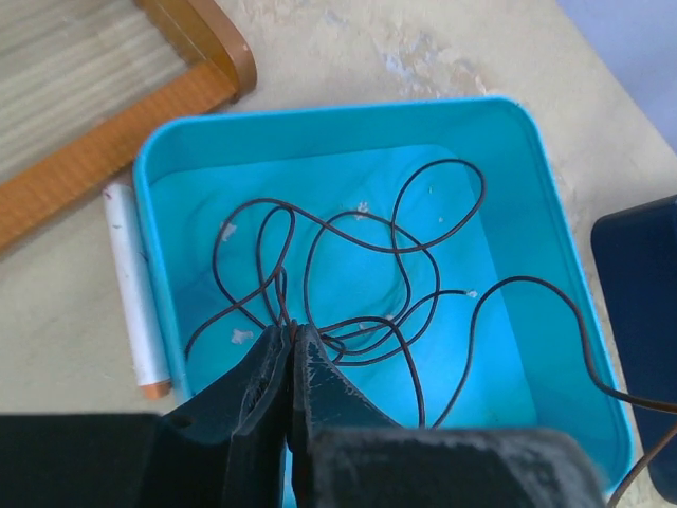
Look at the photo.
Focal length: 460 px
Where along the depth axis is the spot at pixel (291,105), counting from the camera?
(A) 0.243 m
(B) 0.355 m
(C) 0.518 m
(A)
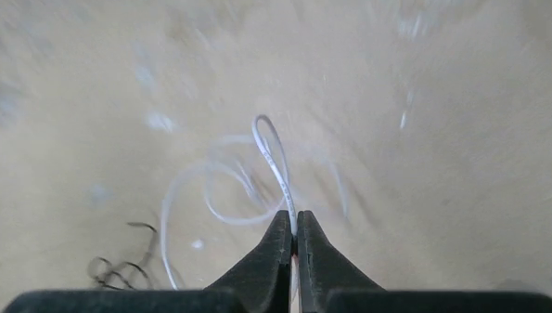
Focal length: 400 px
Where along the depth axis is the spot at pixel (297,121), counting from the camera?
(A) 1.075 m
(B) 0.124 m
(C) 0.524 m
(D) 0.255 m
(D)
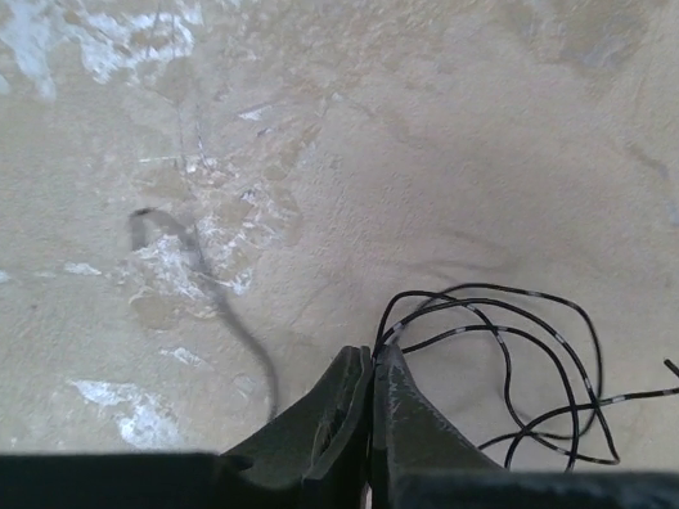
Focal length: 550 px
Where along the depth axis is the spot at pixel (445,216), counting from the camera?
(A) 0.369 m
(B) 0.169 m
(B)
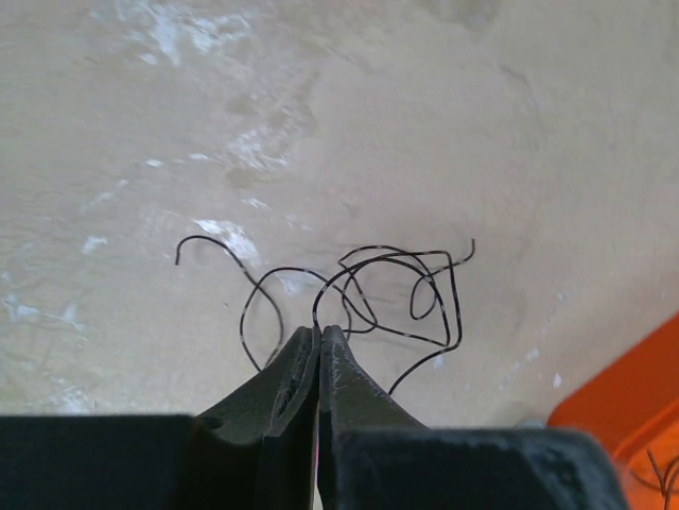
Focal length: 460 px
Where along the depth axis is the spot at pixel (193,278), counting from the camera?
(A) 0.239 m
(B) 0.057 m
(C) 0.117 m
(A)
